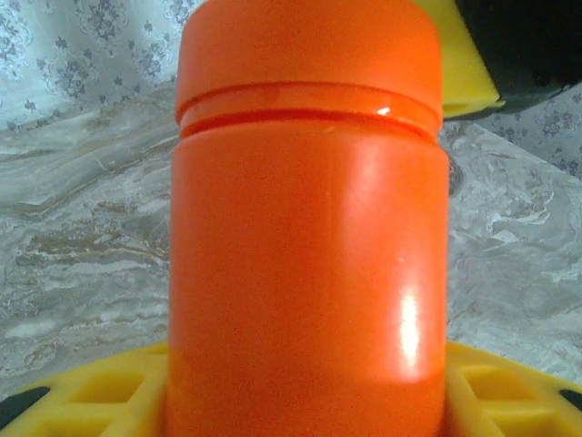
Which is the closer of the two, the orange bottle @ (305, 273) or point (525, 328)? The orange bottle @ (305, 273)
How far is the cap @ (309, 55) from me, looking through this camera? 0.052 m
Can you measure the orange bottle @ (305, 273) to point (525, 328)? 0.396 m
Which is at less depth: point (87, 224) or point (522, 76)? Point (522, 76)
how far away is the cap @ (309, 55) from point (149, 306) 0.307 m
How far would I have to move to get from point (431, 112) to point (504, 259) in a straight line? 0.424 m
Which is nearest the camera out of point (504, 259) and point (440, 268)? Point (440, 268)
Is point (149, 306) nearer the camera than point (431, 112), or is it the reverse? Point (431, 112)
